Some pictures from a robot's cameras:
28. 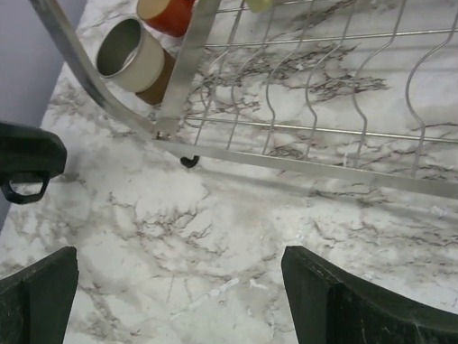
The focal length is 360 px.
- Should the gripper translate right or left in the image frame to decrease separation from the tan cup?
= left
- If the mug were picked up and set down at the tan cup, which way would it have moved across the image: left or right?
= right
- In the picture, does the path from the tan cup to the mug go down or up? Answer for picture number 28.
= down
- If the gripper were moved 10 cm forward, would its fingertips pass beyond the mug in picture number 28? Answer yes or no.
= No.
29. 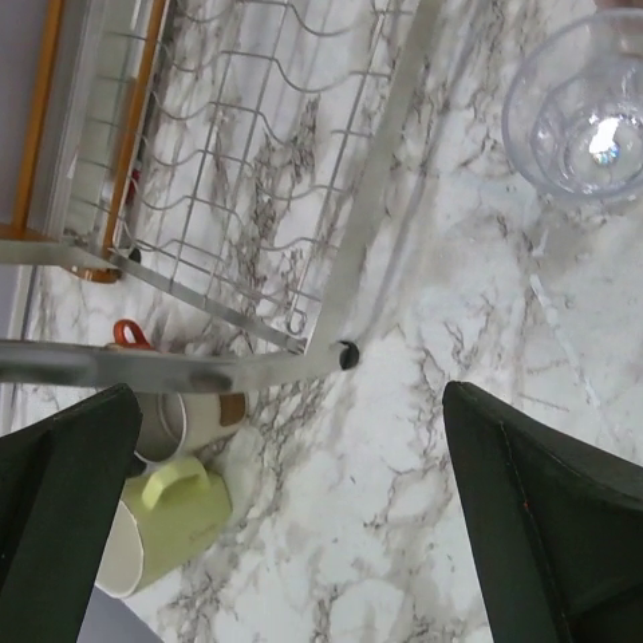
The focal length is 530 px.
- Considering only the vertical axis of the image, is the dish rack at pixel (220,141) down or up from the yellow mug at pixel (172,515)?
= up
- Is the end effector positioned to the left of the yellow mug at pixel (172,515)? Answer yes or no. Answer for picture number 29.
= No.
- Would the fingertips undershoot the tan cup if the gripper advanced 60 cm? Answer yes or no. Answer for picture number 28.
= No.
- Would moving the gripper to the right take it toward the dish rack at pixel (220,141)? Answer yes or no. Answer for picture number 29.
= No.
